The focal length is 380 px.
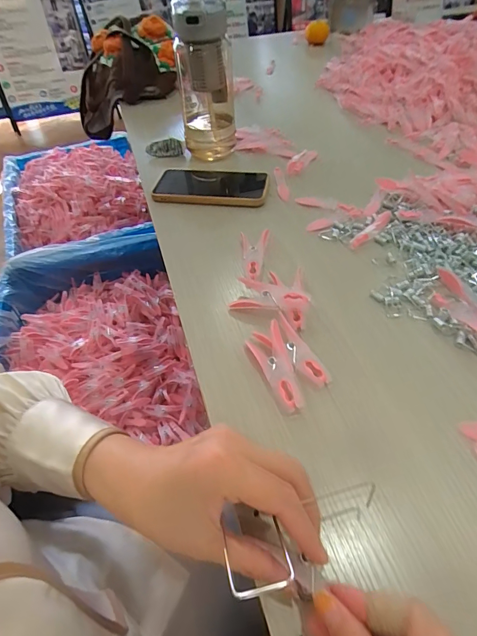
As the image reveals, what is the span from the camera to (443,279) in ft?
1.287

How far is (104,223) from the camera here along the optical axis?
1104mm

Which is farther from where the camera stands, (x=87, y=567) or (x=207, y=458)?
(x=87, y=567)

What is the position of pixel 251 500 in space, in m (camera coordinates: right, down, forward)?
(0.007, 0.101, 0.213)

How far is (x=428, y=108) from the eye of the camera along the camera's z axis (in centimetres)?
63.7

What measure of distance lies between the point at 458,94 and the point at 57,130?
2524 millimetres

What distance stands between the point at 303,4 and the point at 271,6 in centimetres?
17.8

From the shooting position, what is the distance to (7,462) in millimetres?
296

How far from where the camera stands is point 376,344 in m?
0.360

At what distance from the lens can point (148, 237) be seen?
3.328ft

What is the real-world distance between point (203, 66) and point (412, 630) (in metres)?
0.563

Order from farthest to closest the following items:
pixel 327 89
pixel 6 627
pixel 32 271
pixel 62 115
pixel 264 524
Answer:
pixel 62 115, pixel 32 271, pixel 327 89, pixel 264 524, pixel 6 627

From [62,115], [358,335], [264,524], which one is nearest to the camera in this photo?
[264,524]

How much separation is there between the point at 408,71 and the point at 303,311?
62.6 centimetres

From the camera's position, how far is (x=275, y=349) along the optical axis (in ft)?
1.089

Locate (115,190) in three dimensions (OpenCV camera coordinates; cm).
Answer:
(-38.2, -39.6, 116.7)

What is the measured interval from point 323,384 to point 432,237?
0.231 m

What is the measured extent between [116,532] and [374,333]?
336 mm

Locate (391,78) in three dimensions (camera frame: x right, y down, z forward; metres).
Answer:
(0.287, -0.450, 0.709)

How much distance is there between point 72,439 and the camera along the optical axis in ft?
0.899

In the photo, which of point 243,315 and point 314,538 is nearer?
point 314,538

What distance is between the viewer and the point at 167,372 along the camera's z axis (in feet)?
2.647

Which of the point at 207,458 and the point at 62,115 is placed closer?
the point at 207,458
